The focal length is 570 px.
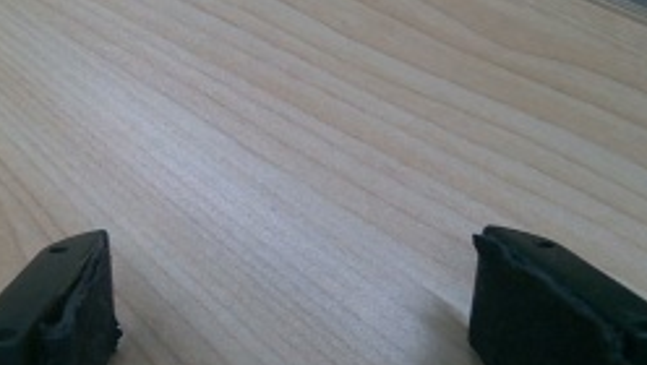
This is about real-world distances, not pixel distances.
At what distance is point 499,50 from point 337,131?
51 mm

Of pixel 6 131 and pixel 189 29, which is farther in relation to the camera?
pixel 189 29

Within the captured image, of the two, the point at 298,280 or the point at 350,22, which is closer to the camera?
the point at 298,280

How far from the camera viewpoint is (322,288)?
0.363ft

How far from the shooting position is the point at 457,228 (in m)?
0.122

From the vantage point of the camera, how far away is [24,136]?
123 mm

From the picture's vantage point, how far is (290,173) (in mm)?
125

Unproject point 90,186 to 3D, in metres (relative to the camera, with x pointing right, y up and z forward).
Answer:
(-0.051, -0.001, 0.118)

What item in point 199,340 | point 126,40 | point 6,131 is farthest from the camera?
point 126,40

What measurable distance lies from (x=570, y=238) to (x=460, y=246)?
0.077 ft

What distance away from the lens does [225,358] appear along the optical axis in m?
0.101

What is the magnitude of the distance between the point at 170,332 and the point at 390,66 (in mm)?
85

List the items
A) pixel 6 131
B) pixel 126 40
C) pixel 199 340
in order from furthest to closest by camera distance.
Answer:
pixel 126 40 > pixel 6 131 > pixel 199 340

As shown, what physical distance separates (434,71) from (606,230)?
53 millimetres

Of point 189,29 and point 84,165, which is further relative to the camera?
point 189,29

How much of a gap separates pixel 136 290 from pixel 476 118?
0.087 m

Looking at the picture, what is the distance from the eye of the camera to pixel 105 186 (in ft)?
0.389

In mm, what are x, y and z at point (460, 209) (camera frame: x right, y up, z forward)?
(28, -6, 125)

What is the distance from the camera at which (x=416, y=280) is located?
0.374ft

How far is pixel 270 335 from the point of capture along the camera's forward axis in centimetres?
10.4

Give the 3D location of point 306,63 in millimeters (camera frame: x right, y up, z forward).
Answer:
(-5, 29, 145)

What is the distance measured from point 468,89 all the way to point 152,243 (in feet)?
0.276

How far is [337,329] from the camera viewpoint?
0.349 ft
